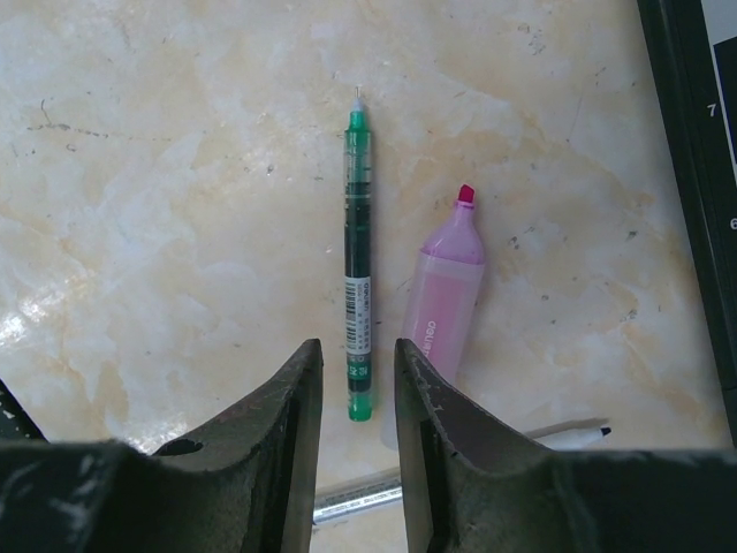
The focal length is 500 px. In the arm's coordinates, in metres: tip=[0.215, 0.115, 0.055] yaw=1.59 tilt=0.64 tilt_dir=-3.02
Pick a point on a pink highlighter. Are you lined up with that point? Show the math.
Pink highlighter: pixel (445, 290)
Where the gripper would land if lowered vertically: (368, 312)
Error right in the picture ≈ 0.027 m
Error up in the picture ≈ 0.010 m
Picture right, in the arm's axes = (cos(yaw), sin(yaw)) = (cos(1.59), sin(1.59)) = (-0.019, 1.000)
Picture up, in the arm's axes = (-sin(yaw), cos(yaw)) = (-1.000, -0.019)
Move = error right × picture right + error up × picture up = 0.027 × (-0.019, 1.000) + 0.010 × (-1.000, -0.019) = (-0.011, 0.027) m
New position = tip + move = (0.215, 0.115) + (-0.011, 0.027) = (0.204, 0.142) m
Distance to move = √((-0.011)² + 0.027²) = 0.029 m
Lined up (within 0.02 m)? 0.029 ≥ 0.02, so no
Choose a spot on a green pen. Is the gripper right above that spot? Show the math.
Green pen: pixel (356, 135)
Where the gripper would land if lowered vertically: (368, 312)
Error right in the picture ≈ -0.004 m
Error up in the picture ≈ 0.063 m
Picture right, in the arm's axes = (cos(yaw), sin(yaw)) = (cos(1.59), sin(1.59)) = (-0.019, 1.000)
Picture up, in the arm's axes = (-sin(yaw), cos(yaw)) = (-1.000, -0.019)
Move = error right × picture right + error up × picture up = -0.004 × (-0.019, 1.000) + 0.063 × (-1.000, -0.019) = (-0.063, -0.005) m
New position = tip + move = (0.215, 0.115) + (-0.063, -0.005) = (0.152, 0.110) m
Distance to move = √((-0.063)² + (-0.005)²) = 0.063 m
Lined up (within 0.02 m)? 0.063 ≥ 0.02, so no
